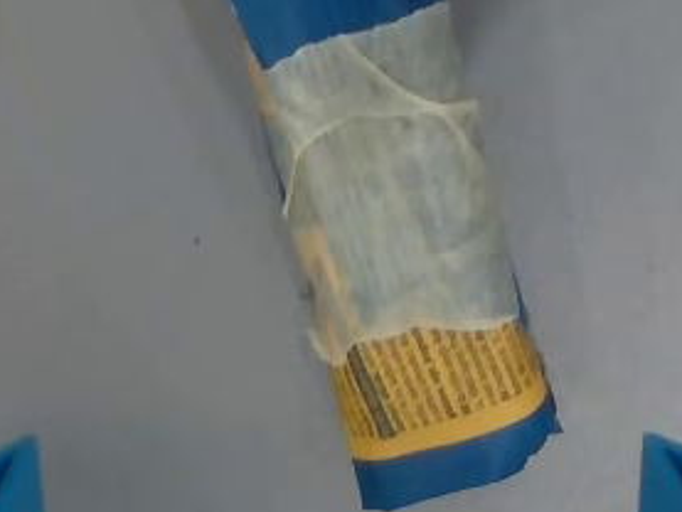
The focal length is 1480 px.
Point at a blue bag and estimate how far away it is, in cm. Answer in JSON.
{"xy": [380, 180], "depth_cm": 25.5}
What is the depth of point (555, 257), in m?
0.289
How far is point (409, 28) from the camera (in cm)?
24.2
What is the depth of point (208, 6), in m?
0.270
